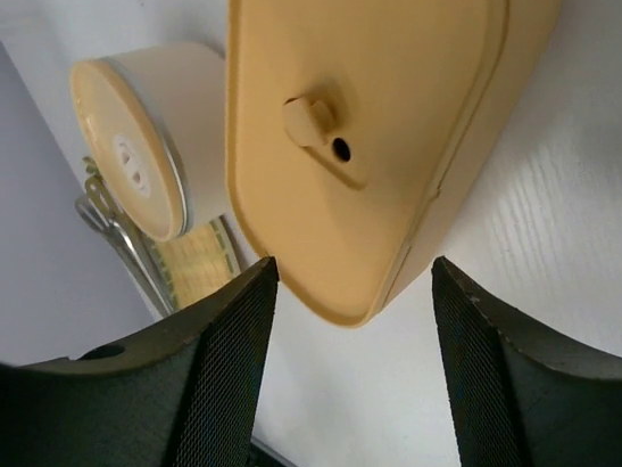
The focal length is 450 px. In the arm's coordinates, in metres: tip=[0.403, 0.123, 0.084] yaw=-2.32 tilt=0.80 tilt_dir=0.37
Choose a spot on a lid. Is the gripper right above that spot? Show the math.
Lid: at (125, 141)
Spot straight below the gripper: (391, 236)
Error right in the picture: about -0.190 m
Error up in the picture: about -0.016 m (measured in the arm's xy plane; from this camera angle, the point appears above the landing spot)
Picture right, in the arm's axes = (cos(yaw), sin(yaw)) = (cos(-2.32), sin(-2.32)) = (-0.681, -0.732)
Picture up, in the arm's axes = (-sin(yaw), cos(yaw)) = (0.732, -0.681)
Move = error right * picture right + error up * picture up = -0.190 * (-0.681, -0.732) + (-0.016) * (0.732, -0.681) = (0.118, 0.150) m
Goal = tip + move = (0.403, 0.123) + (0.118, 0.150) = (0.521, 0.273) m
Length of the move = sqrt(0.118^2 + 0.150^2) = 0.191 m
Lined up (within 0.02 m)? 0.191 >= 0.02, so no
